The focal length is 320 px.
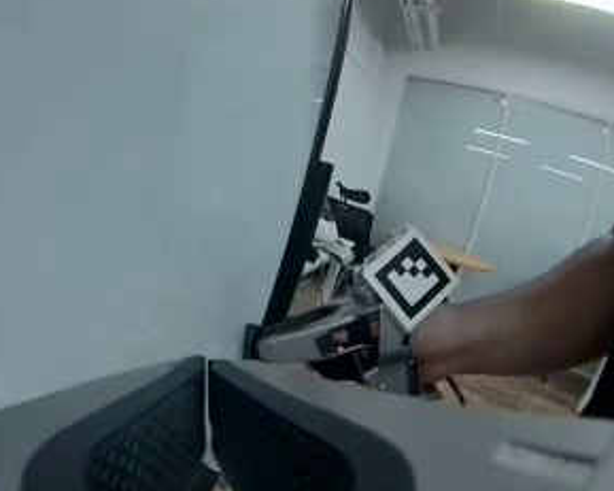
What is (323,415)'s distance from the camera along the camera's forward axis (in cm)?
8.0

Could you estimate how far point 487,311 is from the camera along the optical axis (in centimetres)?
32.4

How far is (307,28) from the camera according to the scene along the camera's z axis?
0.798ft

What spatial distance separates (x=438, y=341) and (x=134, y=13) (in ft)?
1.135

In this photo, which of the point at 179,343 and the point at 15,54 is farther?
the point at 179,343

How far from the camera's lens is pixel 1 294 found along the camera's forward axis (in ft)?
0.309

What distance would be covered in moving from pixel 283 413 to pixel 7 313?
12.4 cm

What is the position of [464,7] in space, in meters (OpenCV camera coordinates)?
(1.861, -2.399, 2.965)

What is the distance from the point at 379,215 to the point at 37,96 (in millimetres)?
3710

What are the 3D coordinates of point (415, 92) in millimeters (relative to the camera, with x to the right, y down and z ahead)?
(1233, -1578, 3333)

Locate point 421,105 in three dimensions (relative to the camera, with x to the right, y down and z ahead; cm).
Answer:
(128.1, -143.2, 333.9)

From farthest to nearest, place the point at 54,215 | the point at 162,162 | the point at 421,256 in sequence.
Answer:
the point at 421,256
the point at 162,162
the point at 54,215

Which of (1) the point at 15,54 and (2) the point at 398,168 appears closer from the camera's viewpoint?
(1) the point at 15,54

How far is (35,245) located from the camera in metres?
0.103

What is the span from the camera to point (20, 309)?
0.344ft

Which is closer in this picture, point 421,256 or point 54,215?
point 54,215

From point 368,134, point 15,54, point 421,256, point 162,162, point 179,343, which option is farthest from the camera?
point 368,134

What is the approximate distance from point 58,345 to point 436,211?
3.648 metres

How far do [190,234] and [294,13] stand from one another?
0.190 m

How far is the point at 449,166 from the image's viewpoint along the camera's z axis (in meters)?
3.341

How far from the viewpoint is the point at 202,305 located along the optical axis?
0.248 metres

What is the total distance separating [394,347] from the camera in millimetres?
298

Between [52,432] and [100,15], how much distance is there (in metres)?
0.147
